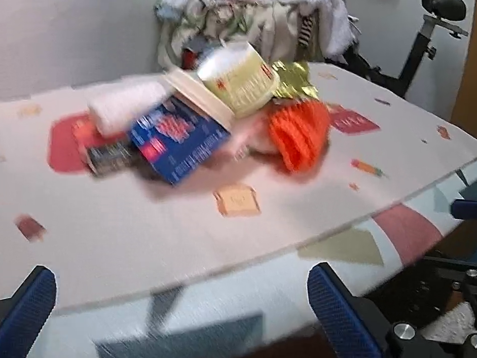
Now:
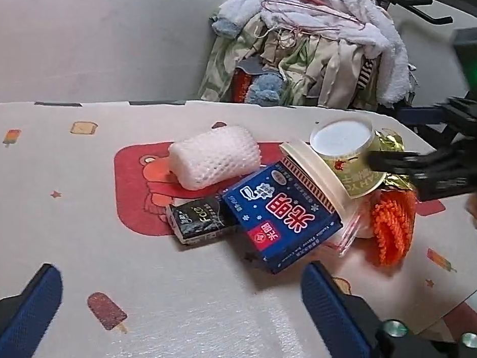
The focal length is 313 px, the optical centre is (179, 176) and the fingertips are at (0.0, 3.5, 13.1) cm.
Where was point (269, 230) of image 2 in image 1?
[158, 145]
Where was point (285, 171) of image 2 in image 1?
[175, 101]
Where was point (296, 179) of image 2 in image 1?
[184, 105]
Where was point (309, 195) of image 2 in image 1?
[194, 114]
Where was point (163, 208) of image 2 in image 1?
[86, 153]
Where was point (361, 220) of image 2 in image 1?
[260, 134]
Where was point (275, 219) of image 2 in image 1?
[162, 136]
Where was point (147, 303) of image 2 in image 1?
[63, 218]
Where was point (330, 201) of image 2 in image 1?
[210, 115]
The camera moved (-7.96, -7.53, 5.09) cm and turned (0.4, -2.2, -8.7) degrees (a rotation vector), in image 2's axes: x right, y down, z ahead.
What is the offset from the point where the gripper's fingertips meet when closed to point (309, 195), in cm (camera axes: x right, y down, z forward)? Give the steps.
Same point in image 1: (194, 114)
Lens distortion: too large to triangulate
Depth ≈ 25.5 cm
Right of the camera ≈ 11.4 cm
Down from the camera ≈ 1.6 cm
From the fingertips = (right, down, depth) - fingertips = (11.4, 1.6, 25.5) - (0.0, 3.5, 13.1) = (11.4, -1.9, 12.4) cm
Between the fingers? no
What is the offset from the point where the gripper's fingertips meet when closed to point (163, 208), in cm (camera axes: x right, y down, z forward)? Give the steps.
Same point in image 1: (86, 153)
Lens distortion: small
Corrected for the turn = (86, 153) rotated by (-0.4, 2.2, 8.7) degrees = (103, 143)
Disparity in y = 143 - 208 = -65 px
Pixels from centre = 143 - 176 = -33 px
Depth = (focal length · move down - pixels from centre · move ahead) / disparity = (313 · (-7.53) - (-33) · 5.09) / (-65) = (-2356.89 - (-167.97)) / (-65) = -2188.92 / (-65) = 33.7 cm
Right of the camera = (x - centre x) · depth / focal length = (163 - 179) · 33.7 / 313 = -1.7 cm
Down from the camera = (y - centre y) · depth / focal length = (208 - 176) · 33.7 / 313 = 3.4 cm
From the fingertips = (right, down, depth) - fingertips = (-1.7, 3.4, 33.7) - (0.0, 3.5, 13.1) = (-1.7, -0.1, 20.6) cm
Between the fingers? no
